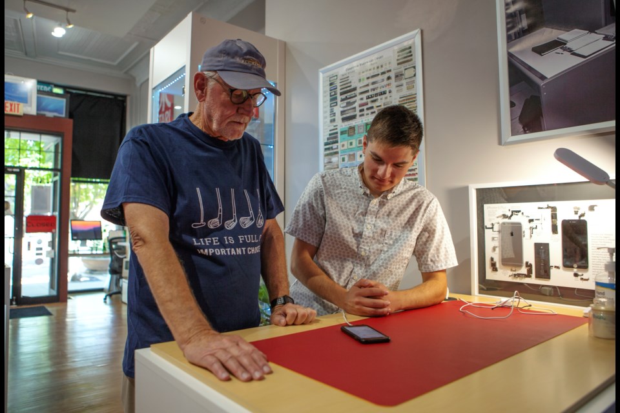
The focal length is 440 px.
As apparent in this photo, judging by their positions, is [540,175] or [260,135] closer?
[540,175]

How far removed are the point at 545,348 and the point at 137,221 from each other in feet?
3.38

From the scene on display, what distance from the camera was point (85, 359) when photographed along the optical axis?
3799 mm

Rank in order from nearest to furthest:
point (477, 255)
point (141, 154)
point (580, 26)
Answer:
point (141, 154), point (580, 26), point (477, 255)

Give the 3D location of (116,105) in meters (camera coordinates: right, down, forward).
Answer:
(-3.58, -1.87, 8.16)

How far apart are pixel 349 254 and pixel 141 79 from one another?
7185 mm

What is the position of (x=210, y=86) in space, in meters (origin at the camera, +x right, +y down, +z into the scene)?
(-0.28, -0.35, 1.27)

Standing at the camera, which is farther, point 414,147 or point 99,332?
point 99,332

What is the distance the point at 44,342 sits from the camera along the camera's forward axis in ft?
14.3

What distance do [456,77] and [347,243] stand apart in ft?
3.25

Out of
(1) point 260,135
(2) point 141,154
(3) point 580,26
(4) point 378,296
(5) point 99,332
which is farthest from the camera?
(5) point 99,332

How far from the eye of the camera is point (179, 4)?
17.6ft

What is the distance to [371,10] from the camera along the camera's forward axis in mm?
2480

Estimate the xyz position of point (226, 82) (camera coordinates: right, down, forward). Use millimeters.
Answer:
(-229, -340, 1207)

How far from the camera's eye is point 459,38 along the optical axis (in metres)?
2.04

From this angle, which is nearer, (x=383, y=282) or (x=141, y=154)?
(x=141, y=154)

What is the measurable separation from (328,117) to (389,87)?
474mm

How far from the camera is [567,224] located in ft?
5.46

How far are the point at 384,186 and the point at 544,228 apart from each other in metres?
0.68

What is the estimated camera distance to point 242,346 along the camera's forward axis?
882mm

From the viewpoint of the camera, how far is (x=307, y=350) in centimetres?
98

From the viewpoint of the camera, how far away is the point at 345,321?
1285mm

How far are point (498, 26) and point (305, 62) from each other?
139 centimetres
